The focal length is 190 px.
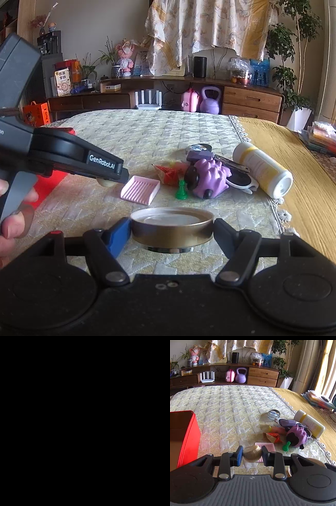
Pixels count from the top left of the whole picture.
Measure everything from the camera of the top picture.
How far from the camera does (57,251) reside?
0.222 feet

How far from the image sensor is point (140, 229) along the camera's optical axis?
0.12m

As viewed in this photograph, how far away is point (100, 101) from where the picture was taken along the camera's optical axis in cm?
178.6

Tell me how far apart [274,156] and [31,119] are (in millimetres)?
2621

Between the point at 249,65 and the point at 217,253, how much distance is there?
1734 millimetres

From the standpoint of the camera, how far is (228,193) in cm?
26.1

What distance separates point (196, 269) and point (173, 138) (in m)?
0.30

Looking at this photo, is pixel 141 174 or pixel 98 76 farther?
pixel 98 76

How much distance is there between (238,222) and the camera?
0.698 ft

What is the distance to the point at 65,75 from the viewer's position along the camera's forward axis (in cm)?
189.0

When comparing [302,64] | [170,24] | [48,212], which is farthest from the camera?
[170,24]

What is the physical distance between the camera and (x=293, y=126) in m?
1.39

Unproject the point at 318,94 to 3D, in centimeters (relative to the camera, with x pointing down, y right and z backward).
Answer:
(-70.7, 137.9, -127.7)

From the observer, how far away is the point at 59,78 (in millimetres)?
1837

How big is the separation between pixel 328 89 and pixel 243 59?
2.686ft

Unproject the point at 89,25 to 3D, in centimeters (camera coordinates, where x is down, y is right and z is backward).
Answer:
(-168.5, -92.4, -166.7)

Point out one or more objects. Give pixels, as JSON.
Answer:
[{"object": "gold jar lid", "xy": [172, 227]}]

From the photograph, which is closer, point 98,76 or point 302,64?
point 302,64
